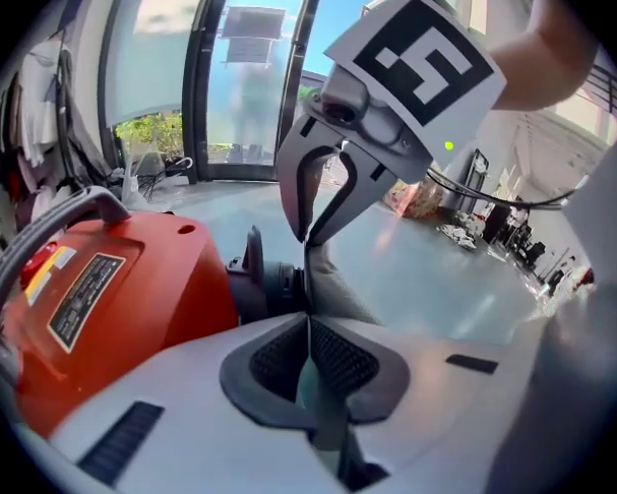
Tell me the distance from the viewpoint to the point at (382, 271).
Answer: ~69.2cm
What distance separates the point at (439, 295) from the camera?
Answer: ~62.8cm
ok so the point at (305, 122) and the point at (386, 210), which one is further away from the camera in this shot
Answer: the point at (386, 210)
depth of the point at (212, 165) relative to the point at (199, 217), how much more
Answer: ~29.4cm
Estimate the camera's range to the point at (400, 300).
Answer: ~57.9cm
